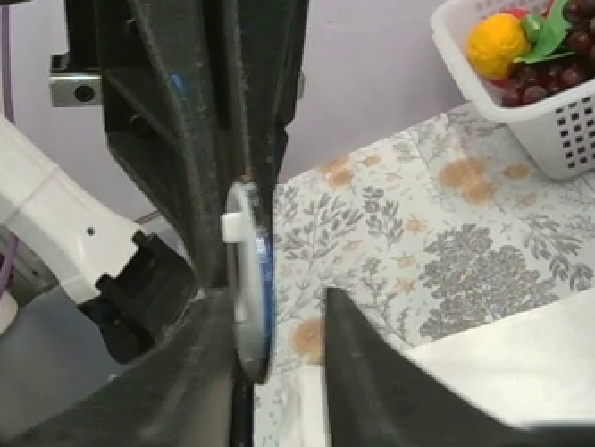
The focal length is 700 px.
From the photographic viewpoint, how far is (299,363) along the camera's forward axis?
59.0 centimetres

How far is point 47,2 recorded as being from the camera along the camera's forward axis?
744 mm

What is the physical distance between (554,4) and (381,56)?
0.22 m

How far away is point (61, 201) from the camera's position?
1.704 feet

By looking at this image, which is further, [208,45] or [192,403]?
[208,45]

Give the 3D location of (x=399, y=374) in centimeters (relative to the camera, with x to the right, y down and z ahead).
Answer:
(1.4, 2.1, 9.7)

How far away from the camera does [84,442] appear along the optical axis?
7.0 centimetres

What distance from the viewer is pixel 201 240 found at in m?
0.16

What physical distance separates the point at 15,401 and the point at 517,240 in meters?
0.53

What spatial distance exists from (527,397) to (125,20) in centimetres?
38.0

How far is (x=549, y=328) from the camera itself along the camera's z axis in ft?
1.64

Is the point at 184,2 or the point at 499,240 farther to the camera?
the point at 499,240

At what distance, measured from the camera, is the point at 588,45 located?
57.6cm

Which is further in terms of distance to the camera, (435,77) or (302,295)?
(435,77)

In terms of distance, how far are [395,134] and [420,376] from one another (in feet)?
2.31

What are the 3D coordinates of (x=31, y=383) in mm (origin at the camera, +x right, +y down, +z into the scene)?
(-286, 172, 748)

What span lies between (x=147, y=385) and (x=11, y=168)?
0.45 meters

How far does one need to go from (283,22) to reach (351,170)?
23.88 inches

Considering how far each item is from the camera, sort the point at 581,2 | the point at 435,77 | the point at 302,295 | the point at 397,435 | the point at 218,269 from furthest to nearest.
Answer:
the point at 435,77 → the point at 302,295 → the point at 581,2 → the point at 218,269 → the point at 397,435

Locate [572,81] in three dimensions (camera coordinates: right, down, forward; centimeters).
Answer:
(23.2, -12.0, 59.3)

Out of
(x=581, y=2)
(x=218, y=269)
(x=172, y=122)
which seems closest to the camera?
(x=218, y=269)

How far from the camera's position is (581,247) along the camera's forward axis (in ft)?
1.79

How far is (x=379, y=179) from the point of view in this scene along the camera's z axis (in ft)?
2.42
